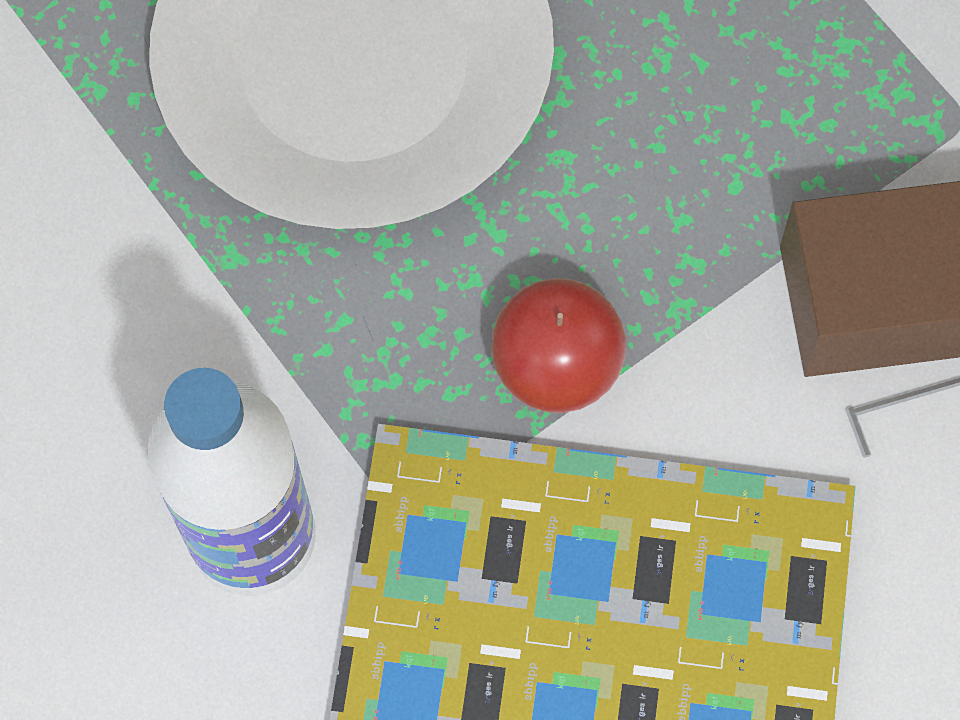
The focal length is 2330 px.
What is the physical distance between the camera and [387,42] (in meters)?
1.173

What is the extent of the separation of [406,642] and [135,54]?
33.7 centimetres

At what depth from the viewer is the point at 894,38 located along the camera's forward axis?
1175 mm

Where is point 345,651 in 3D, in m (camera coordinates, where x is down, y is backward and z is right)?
(0.132, -1.058, -0.061)

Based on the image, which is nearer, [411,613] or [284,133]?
[411,613]

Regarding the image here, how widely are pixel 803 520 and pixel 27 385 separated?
37.4 cm

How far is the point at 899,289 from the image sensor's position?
1.068 meters

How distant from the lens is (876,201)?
1.084 metres

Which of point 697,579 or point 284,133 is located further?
point 284,133

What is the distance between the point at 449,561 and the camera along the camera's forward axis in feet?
3.517

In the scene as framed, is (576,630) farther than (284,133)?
No

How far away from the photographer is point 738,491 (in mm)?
1082

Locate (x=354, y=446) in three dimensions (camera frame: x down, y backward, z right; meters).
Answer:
(0.041, -1.104, -0.059)

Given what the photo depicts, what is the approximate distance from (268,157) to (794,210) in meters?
0.260

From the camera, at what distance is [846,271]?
1072 millimetres

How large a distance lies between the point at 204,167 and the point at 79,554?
197 mm

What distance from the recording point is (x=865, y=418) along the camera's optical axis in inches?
43.57
